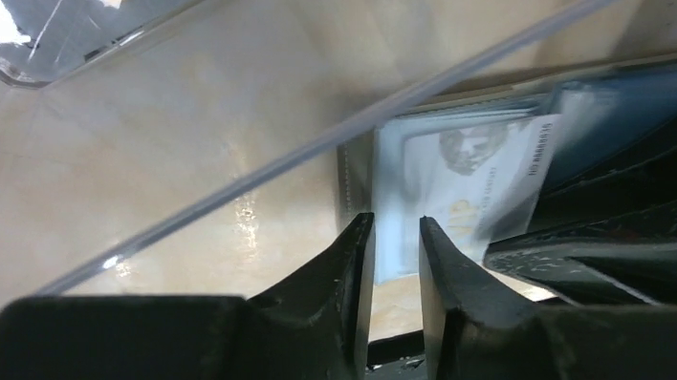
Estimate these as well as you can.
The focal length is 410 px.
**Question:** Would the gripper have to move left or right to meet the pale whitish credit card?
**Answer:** right

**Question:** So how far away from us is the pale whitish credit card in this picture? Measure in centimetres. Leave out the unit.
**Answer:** 14.9

